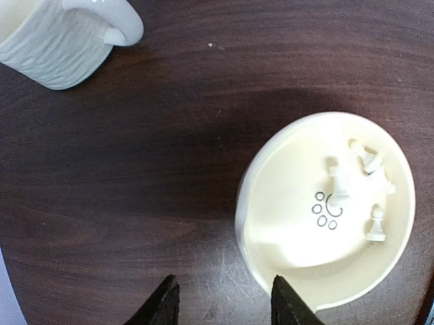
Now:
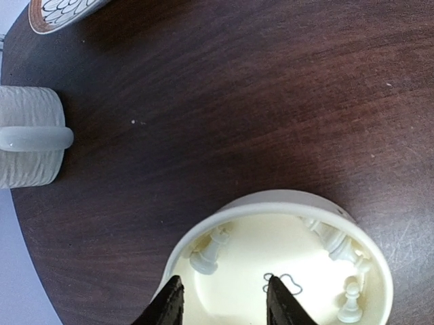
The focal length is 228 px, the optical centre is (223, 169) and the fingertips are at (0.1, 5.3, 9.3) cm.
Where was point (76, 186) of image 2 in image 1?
[109, 94]
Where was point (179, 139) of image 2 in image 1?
[256, 69]
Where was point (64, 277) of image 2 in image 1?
[39, 212]
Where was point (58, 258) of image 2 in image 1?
[39, 187]
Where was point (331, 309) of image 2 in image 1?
[359, 239]
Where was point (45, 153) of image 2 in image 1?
[94, 44]
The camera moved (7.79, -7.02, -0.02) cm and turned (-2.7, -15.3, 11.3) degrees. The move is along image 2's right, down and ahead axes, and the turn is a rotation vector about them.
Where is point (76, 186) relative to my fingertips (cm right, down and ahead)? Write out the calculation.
Same point in image 1: (109, 94)
Lens distortion: too large to triangulate
Estimated depth ≈ 18.2 cm
Right of the camera ≈ -13.6 cm
Down from the camera ≈ 1.6 cm
Offset = (right, down, depth) - fingertips = (-13.6, 1.6, 18.2) - (0.1, 5.3, 9.3) = (-13.7, -3.7, 8.9) cm
Between the fingers? no
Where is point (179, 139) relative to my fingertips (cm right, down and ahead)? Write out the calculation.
Same point in image 1: (256, 69)
Lens distortion: small
Without the rotation = (256, 69) rotated by (2.7, 15.3, -11.3) degrees = (299, 37)
Shift in x = 299 - 179 = 120 px
Pixels from centre = 299 - 223 = 76 px
Depth = (focal length × move right - pixels from centre × move ahead) / shift = (228 × 7.79 - 76 × (-0.02)) / 120 = (1776.12 - (-1.52)) / 120 = 1777.64 / 120 = 14.8 cm
Right of the camera = (x - centre x) × depth / focal length = (179 - 223) × 14.8 / 228 = -2.9 cm
Down from the camera = (y - centre y) × depth / focal length = (139 - 169) × 14.8 / 228 = -1.9 cm
Offset = (right, down, depth) - fingertips = (-2.9, -1.9, 14.8) - (0.1, 5.3, 9.3) = (-3.0, -7.2, 5.5) cm
Between the fingers? no
